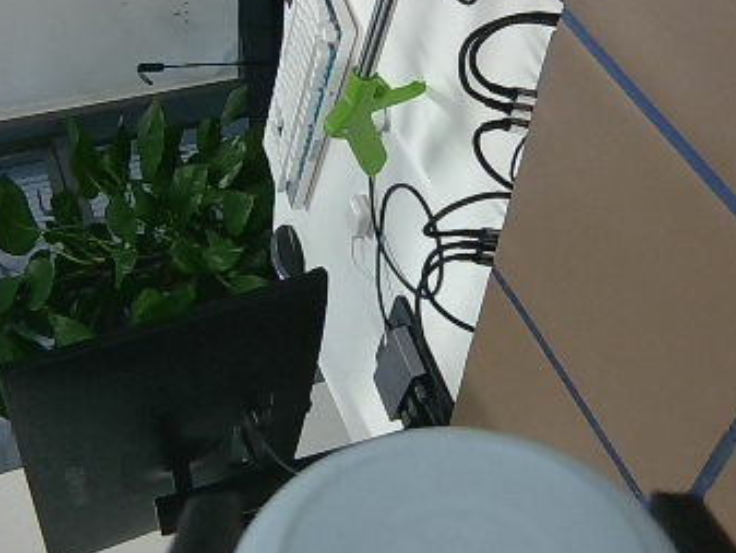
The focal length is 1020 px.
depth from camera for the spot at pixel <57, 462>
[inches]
41.4 inches
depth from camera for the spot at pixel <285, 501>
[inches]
5.3 inches
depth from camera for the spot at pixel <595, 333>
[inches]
26.8 inches
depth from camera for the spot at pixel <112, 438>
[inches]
41.5 inches
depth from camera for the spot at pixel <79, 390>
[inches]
38.0 inches
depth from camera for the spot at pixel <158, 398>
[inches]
40.6 inches
